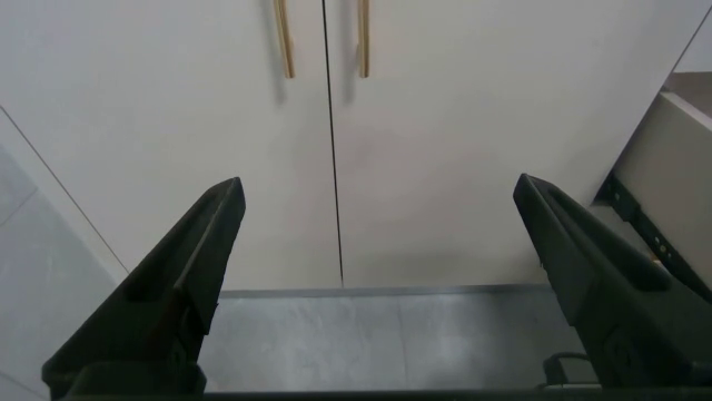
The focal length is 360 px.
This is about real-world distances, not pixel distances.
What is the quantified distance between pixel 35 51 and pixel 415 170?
1.510 feet

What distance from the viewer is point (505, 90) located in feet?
1.448

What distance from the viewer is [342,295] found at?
0.851m

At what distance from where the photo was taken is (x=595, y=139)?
0.500 m

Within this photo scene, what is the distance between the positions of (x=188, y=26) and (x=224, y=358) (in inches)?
24.87

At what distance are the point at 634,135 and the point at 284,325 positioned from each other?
0.723 m

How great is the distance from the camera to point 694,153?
0.431m

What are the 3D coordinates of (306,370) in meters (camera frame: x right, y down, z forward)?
(-0.096, 0.336, 0.737)

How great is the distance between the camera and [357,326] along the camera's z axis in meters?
0.804

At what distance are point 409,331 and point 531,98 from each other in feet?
1.787

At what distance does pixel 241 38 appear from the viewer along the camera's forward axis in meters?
0.384

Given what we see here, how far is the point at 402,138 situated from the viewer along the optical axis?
48.5 centimetres

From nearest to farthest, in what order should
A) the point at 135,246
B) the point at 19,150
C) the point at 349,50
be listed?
the point at 349,50 < the point at 19,150 < the point at 135,246

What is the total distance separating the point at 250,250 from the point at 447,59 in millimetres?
433

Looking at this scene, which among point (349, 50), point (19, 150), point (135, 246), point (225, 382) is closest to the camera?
point (349, 50)

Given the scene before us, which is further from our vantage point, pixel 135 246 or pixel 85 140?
pixel 135 246

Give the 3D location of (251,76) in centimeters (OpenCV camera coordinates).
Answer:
(-11.6, -14.5, 41.4)

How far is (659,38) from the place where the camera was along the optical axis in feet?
1.330

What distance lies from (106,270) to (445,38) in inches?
26.06

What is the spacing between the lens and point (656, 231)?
48.5 centimetres

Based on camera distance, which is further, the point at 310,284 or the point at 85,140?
the point at 310,284

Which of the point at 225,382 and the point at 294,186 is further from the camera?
the point at 225,382

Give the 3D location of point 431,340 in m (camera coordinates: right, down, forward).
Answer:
(0.165, 0.292, 0.782)
